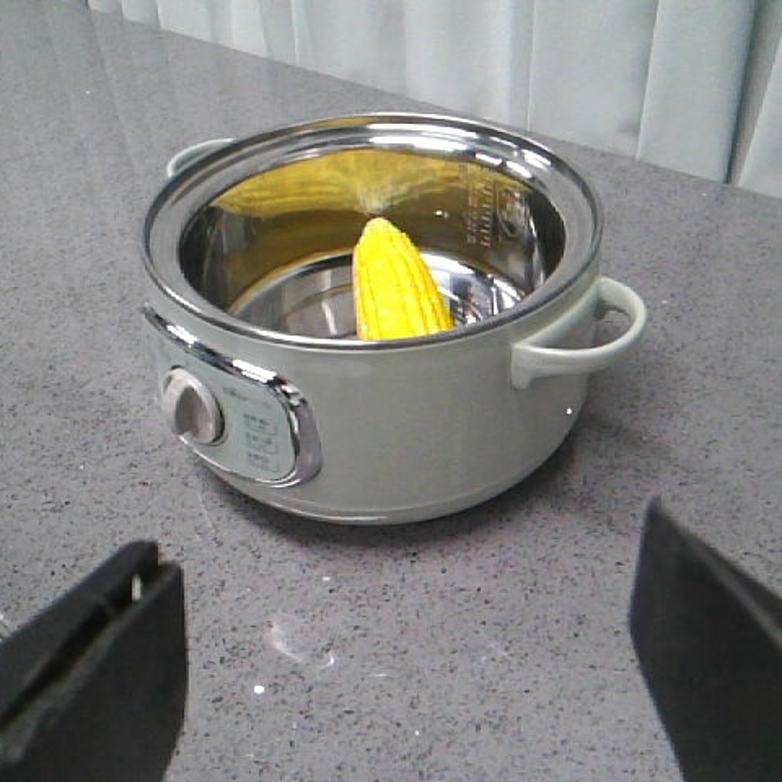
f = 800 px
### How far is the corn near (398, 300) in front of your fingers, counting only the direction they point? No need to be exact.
31 centimetres

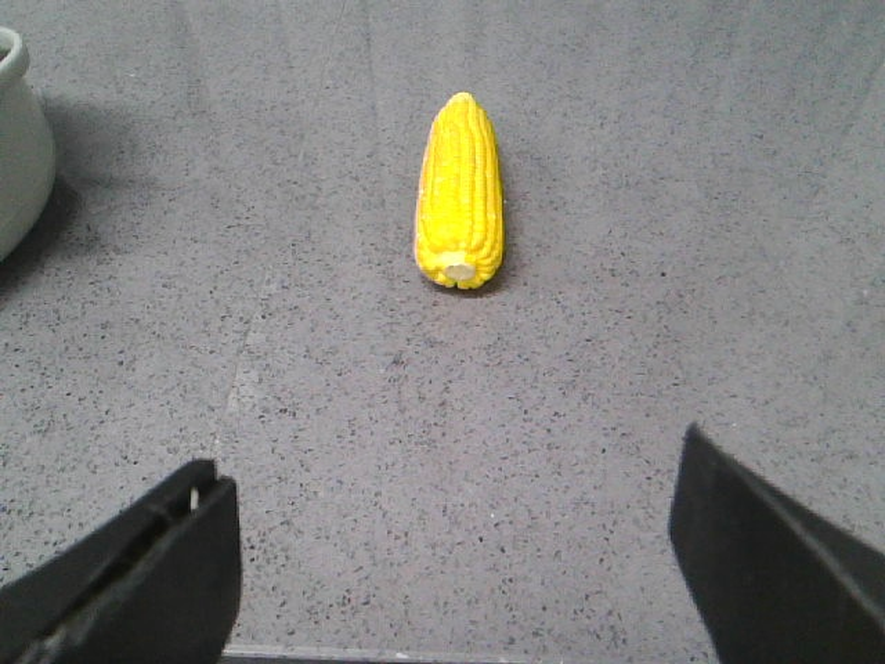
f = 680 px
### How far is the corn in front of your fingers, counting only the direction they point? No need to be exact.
28 centimetres

